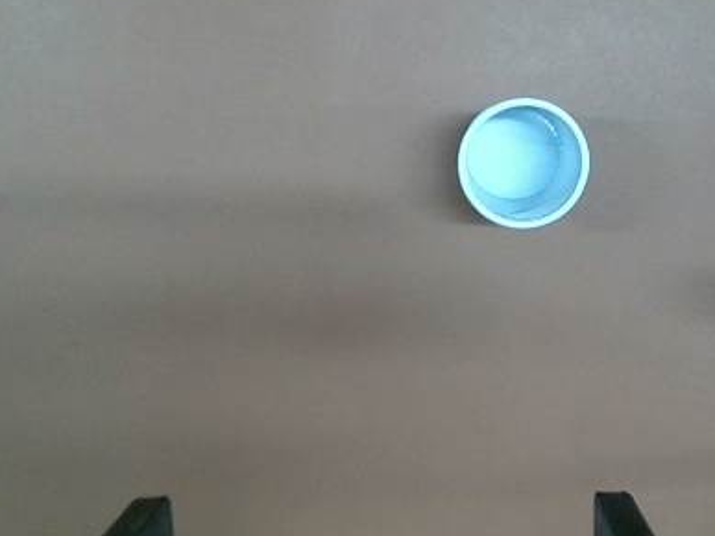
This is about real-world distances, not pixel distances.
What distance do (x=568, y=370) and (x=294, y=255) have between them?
10.05 inches

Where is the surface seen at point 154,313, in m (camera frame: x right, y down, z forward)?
(-0.174, 0.039, 0.642)

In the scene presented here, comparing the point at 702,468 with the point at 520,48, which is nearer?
the point at 520,48

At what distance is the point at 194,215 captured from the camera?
61.9 centimetres

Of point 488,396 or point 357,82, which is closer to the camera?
point 357,82

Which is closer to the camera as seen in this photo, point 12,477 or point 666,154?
point 666,154

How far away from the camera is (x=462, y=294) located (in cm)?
60.5

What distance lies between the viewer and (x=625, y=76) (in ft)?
1.804

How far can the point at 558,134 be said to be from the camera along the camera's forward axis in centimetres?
54.5

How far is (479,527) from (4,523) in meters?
0.442

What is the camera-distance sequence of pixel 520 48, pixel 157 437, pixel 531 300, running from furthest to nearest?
pixel 157 437
pixel 531 300
pixel 520 48

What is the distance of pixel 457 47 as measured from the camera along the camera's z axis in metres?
0.562

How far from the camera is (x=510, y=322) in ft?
1.986

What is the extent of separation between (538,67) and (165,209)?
33.2 centimetres

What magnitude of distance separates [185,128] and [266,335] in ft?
0.615

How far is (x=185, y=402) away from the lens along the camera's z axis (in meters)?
0.658

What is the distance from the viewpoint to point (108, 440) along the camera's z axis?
0.675 meters

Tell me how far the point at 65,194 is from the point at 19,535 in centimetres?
32.9

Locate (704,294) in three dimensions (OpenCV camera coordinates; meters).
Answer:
(0.294, 0.023, 0.579)

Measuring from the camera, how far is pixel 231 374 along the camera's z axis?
64.6cm

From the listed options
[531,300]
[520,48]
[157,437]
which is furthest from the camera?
[157,437]

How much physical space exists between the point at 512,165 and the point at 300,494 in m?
0.352

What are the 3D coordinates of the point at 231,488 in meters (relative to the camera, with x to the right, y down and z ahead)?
(-0.112, 0.201, 0.671)
